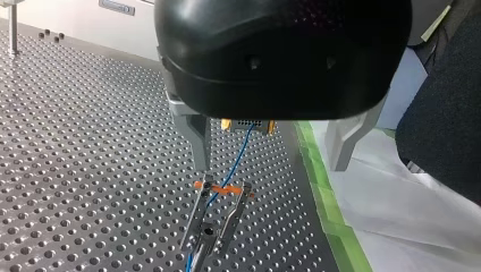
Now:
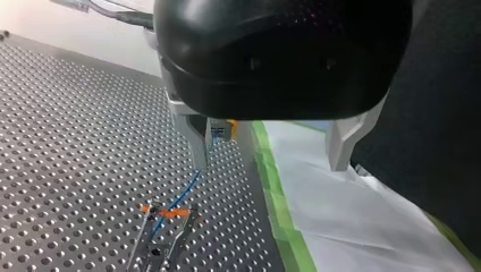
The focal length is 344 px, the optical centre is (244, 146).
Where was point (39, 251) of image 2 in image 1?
[92, 235]
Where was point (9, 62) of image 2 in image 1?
[64, 61]
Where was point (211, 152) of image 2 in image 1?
[255, 145]
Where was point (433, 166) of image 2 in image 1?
out of view
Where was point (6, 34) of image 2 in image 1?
[61, 36]
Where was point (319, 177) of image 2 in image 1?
[368, 173]
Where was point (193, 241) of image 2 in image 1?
[240, 232]
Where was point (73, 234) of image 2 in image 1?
[124, 220]
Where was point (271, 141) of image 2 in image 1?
[316, 135]
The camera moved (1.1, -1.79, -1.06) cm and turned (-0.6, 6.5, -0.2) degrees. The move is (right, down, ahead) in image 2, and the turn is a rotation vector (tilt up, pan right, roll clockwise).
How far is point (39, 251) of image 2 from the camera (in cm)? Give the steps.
Match in image 1: (92, 235)
Lens distortion: small
Without the rotation = (92, 235) rotated by (0.6, -6.5, 0.2) degrees = (43, 236)
Disparity in y = 236 - 251 = -15 px
Pixels from centre = 236 - 146 = 90 px
Depth = (focal length · move down - pixels from centre · move ahead) / disparity = (344 · (-1.79) - 90 · (-1.06)) / (-15) = (-615.76 - (-95.4)) / (-15) = -520.36 / (-15) = 34.7 cm
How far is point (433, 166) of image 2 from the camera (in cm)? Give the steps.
Match in image 1: out of view, so can't triangulate
Depth by eye ≈ 75.2 cm
